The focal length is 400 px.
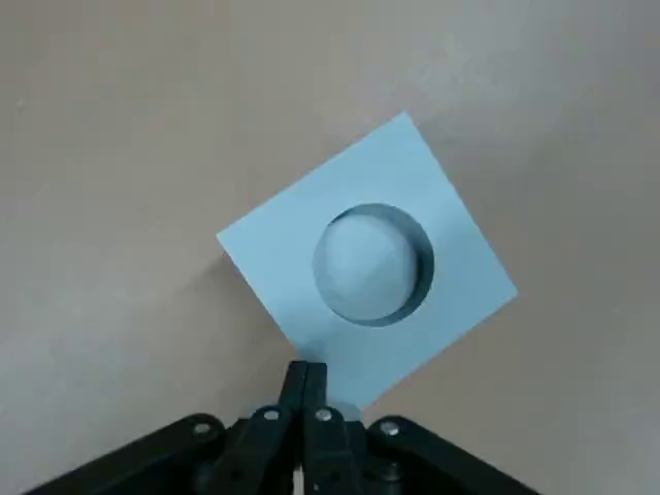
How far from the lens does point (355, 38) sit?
0.776 ft

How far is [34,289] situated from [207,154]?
4.89 inches

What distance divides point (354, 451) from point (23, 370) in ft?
0.754

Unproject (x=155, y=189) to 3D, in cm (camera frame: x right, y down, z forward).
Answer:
(-10.1, -3.7, 22.9)

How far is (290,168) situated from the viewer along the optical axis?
0.775 feet

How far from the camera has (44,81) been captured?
220mm

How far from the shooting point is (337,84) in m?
0.237

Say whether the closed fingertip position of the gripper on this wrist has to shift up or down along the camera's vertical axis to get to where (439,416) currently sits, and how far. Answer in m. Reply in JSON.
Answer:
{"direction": "down", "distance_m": 0.052}

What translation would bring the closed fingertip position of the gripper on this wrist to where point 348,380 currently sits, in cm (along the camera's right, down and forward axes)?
(1.5, 0.0, 0.5)

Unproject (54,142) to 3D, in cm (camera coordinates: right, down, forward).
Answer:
(-15.6, -6.2, 22.2)

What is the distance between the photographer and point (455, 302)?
164mm

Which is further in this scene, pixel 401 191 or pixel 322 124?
pixel 322 124

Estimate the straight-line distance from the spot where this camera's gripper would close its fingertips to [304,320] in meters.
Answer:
0.024

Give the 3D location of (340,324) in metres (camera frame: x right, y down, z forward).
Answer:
(0.004, 0.028, 0.160)

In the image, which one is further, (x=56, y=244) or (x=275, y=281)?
(x=56, y=244)

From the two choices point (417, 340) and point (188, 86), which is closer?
point (417, 340)

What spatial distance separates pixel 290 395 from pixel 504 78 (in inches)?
9.06

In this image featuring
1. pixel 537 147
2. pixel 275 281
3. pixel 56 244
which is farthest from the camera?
pixel 537 147

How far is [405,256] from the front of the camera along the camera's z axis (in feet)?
0.574

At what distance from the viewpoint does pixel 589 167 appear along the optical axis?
0.836 ft

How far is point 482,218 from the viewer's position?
24.9cm

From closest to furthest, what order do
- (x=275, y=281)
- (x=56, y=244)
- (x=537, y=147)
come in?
(x=275, y=281)
(x=56, y=244)
(x=537, y=147)

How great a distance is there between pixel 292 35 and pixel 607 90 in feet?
0.663

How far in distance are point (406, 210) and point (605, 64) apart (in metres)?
0.200

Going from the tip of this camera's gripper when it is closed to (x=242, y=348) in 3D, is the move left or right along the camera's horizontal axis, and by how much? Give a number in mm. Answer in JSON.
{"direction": "left", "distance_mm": 45}

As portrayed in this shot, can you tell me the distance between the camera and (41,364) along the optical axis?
0.226m

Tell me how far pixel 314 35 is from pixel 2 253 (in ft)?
0.709
